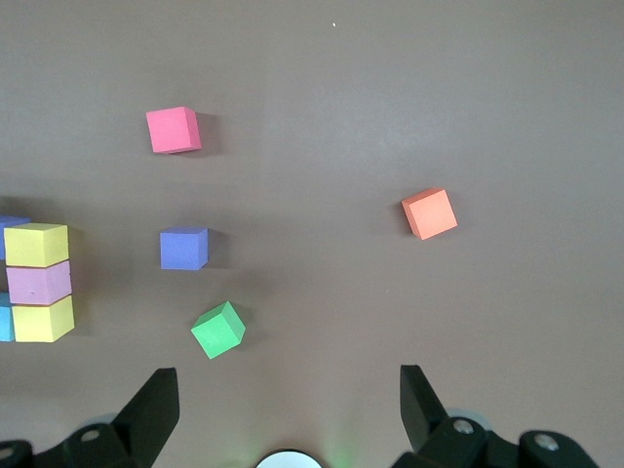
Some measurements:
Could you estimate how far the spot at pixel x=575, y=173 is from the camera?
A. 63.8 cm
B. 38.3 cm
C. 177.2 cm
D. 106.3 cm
A.
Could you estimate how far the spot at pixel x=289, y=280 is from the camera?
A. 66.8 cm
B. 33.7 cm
A.
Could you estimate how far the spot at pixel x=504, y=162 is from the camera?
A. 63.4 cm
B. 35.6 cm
A.
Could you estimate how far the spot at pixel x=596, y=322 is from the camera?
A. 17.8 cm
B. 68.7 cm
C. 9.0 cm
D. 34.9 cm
B.
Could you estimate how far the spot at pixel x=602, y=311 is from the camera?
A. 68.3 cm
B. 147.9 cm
A.
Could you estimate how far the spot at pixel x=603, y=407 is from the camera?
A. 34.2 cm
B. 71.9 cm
B.
